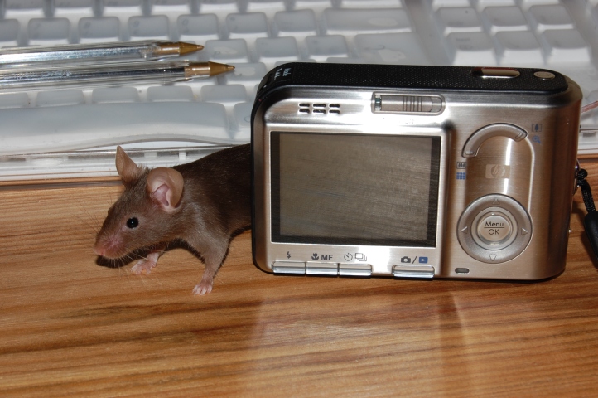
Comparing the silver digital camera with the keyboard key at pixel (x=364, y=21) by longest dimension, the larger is the silver digital camera.
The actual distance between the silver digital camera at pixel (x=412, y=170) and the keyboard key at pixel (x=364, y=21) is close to 10 cm.
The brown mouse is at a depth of 36 cm.
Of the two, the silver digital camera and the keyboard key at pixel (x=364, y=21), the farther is the keyboard key.
